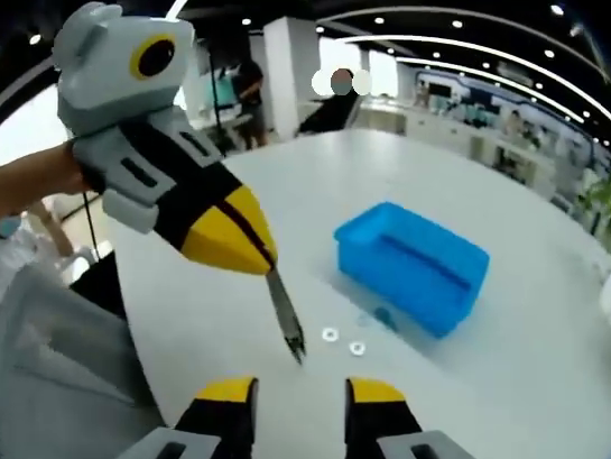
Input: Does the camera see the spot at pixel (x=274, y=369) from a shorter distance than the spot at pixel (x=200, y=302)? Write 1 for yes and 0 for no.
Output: 1
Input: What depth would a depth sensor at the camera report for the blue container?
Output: The blue container sits about 297 millimetres away.
